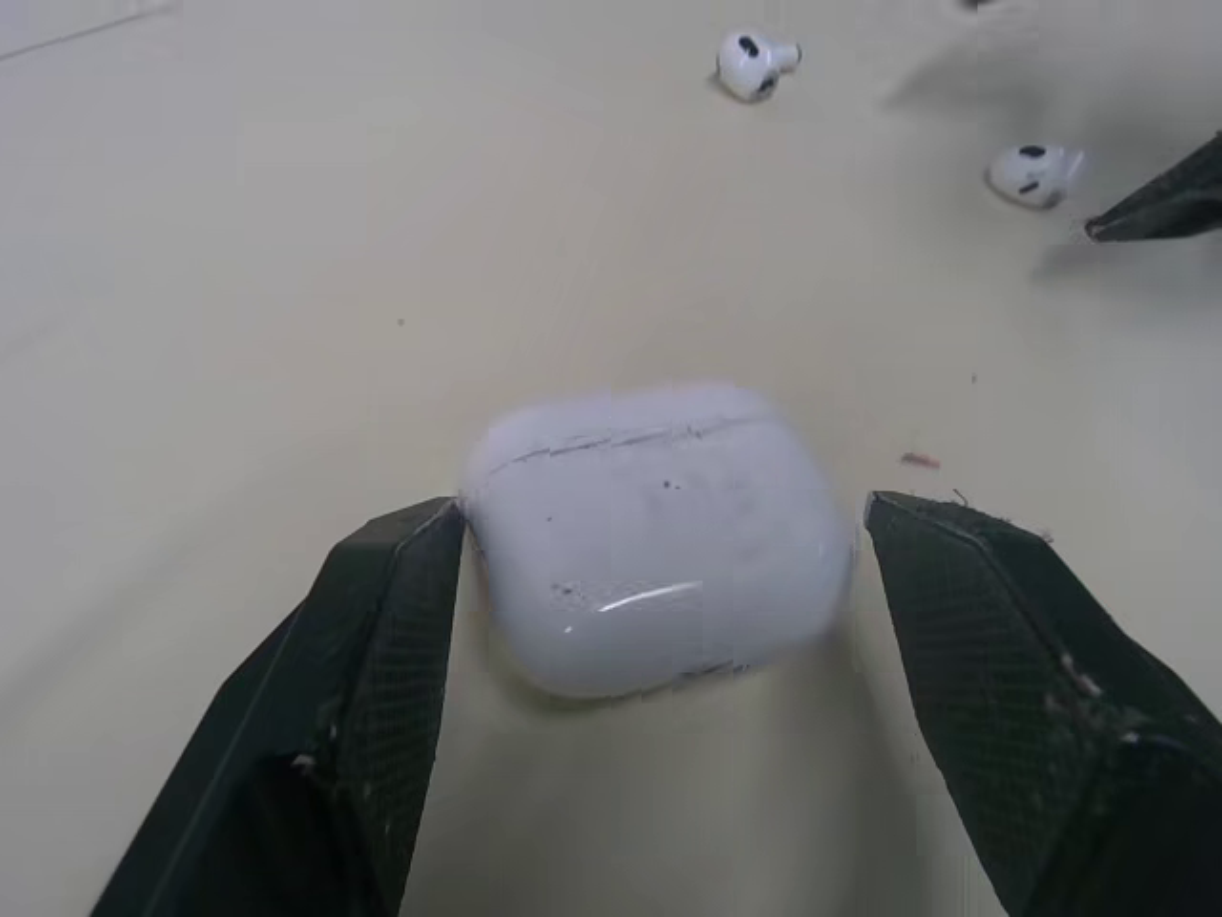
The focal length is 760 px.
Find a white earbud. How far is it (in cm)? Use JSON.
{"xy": [753, 65], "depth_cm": 19.8}
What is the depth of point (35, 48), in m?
0.182
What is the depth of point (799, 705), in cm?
10.1
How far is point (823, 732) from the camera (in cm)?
9.9
